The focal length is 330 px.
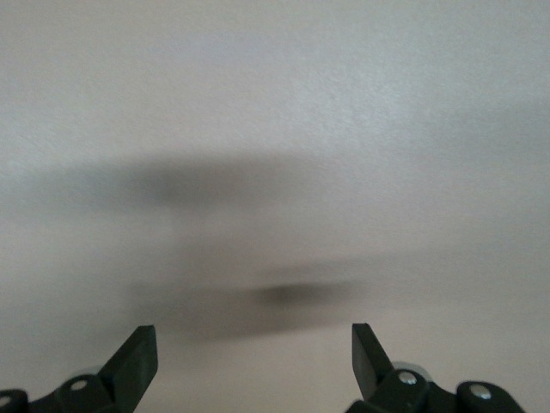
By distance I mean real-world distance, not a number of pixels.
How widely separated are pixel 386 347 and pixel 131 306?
0.169 m

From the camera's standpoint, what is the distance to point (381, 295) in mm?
214

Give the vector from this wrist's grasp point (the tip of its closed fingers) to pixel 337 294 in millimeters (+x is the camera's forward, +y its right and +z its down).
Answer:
(50, 49, -4)

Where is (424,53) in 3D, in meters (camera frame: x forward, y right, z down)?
(0.186, 0.083, -0.087)

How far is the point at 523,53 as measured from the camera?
0.186 m

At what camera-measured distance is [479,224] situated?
0.205 meters

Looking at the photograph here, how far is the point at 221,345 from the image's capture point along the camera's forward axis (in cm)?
21.9

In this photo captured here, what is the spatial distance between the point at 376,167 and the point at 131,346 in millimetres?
156

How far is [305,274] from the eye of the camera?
21.1cm

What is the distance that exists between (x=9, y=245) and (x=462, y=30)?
297 millimetres

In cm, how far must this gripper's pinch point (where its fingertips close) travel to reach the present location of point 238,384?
8.7

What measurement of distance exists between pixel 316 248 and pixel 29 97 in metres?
0.189

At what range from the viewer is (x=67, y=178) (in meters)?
0.198

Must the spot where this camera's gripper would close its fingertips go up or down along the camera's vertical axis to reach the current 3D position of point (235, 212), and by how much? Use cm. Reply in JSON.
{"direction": "up", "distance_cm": 5.7}

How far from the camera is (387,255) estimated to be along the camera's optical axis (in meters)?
0.208

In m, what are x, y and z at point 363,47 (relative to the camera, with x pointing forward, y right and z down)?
(0.185, 0.048, -0.090)

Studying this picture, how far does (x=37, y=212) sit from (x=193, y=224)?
9.6cm

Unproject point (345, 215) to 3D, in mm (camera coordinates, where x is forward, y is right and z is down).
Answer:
(203, 42, 5)

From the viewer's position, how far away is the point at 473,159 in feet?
0.648

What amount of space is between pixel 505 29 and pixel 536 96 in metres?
0.042

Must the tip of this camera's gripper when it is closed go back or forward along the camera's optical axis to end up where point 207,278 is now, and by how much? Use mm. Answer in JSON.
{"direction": "forward", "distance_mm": 46}

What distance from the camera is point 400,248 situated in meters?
0.208
